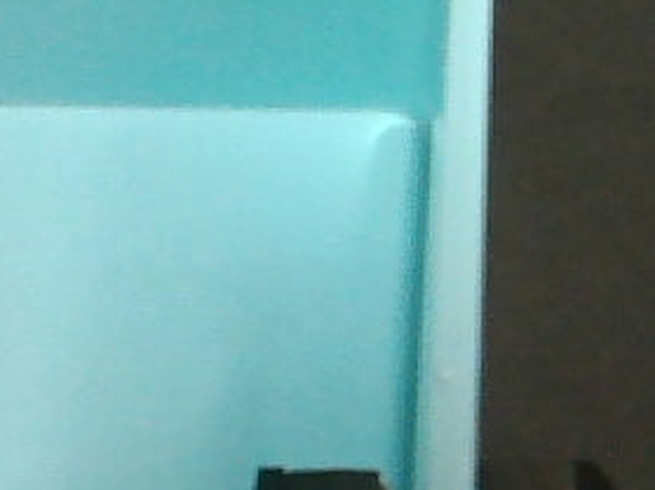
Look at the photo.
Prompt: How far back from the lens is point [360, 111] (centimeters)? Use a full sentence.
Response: The camera is separated from point [360, 111] by 24.5 cm.

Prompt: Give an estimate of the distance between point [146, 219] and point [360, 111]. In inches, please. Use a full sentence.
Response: Measured point to point, point [146, 219] and point [360, 111] are 2.0 in apart.

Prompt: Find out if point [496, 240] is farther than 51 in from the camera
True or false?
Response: false

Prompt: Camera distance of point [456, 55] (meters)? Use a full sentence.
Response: The depth of point [456, 55] is 0.126 m.

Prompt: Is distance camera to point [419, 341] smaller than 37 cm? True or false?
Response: true

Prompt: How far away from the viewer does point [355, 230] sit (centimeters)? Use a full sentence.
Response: Relative to the camera, point [355, 230] sits at a depth of 23.5 cm.

